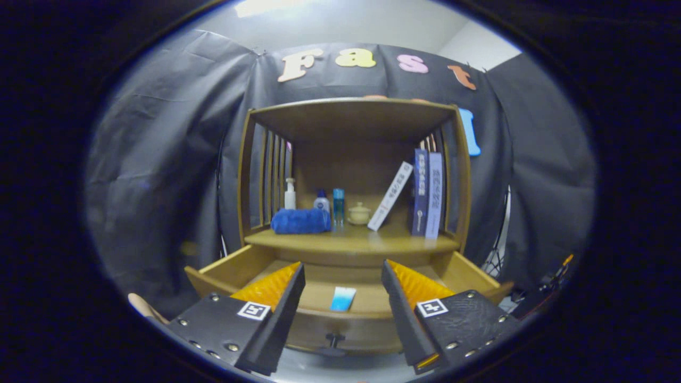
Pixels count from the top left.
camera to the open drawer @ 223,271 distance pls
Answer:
approx. 251 mm
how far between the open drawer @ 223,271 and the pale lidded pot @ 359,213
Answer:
approx. 452 mm
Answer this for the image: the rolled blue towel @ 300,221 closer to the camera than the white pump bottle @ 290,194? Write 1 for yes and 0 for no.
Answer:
1
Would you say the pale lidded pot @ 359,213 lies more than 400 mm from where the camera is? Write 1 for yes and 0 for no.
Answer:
1
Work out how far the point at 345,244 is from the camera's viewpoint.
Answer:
approx. 382 mm
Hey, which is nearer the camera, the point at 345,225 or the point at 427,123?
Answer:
the point at 427,123
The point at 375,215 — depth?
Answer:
approx. 517 mm
